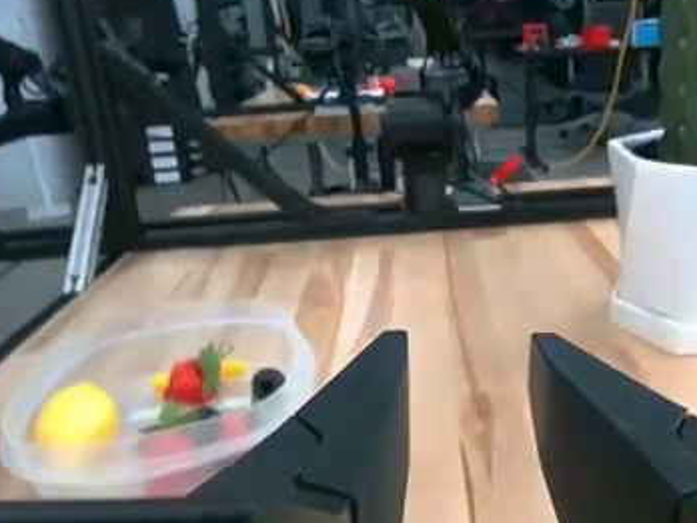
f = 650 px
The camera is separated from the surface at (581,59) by 4.21 m.
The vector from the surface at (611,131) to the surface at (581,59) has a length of 0.55 m.
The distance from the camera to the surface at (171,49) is 2.18 m.
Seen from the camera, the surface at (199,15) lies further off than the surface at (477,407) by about 2.08 m.
